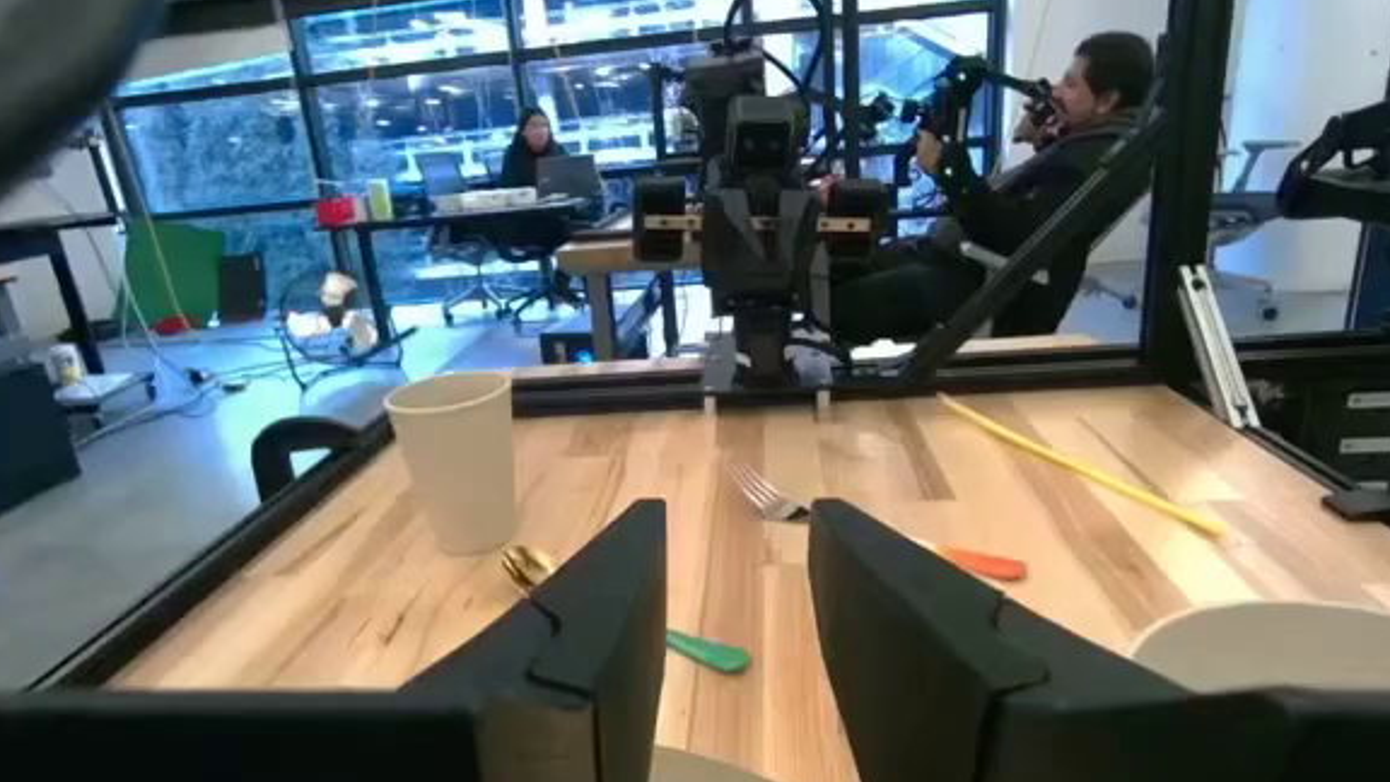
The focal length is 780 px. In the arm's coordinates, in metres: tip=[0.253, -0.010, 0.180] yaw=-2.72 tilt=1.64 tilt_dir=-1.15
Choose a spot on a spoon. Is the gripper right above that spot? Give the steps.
Spoon: pixel (691, 648)
Where the gripper would land: below the image
Offset right in the image ≈ -0.026 m
Offset up in the image ≈ 0.258 m
Image right, in the arm's axes = (cos(yaw), sin(yaw)) = (cos(-2.72), sin(-2.72)) = (-0.912, -0.409)
Image up, in the arm's axes = (-sin(yaw), cos(yaw)) = (0.409, -0.912)
Move = offset right · image right + offset up · image up = -0.026 · (-0.912, -0.409) + 0.258 · (0.409, -0.912) = (0.129, -0.225) m
Goal = tip + move = (0.253, -0.010) + (0.129, -0.225) = (0.382, -0.235) m
Length of the move = √(0.129² + (-0.225)²) = 0.259 m
Lined up (within 0.02 m)? 0.259 ≥ 0.02, so no
